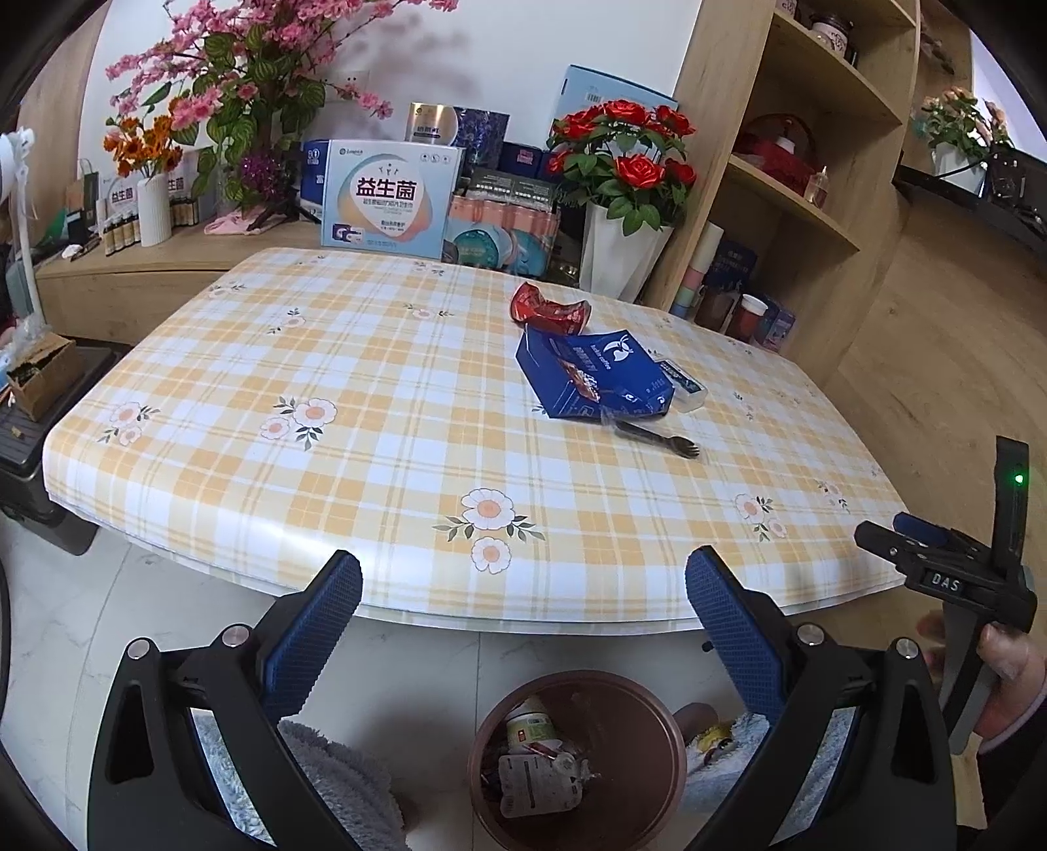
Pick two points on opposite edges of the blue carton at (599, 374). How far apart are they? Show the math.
Actual size ≈ 16.3 cm
Edges: (522, 370), (667, 378)
Size in pixels = √((667 − 522)² + (378 − 370)²) = 145 px
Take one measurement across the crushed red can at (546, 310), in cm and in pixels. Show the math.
Actual size ≈ 9.8 cm
Edges: (512, 299), (586, 323)
Size in pixels = √((586 − 512)² + (323 − 299)²) = 78 px
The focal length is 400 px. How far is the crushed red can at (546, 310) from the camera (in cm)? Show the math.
Distance = focal length × actual size ÷ size in pixels = 400 × 9.8 ÷ 78 = 50.3 cm
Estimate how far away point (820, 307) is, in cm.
73.9
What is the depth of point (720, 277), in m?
0.942
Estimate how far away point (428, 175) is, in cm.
63.2
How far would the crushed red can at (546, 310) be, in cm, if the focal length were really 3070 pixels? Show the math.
Distance = focal length × actual size ÷ size in pixels = 3070 × 9.8 ÷ 78 = 385.7 cm
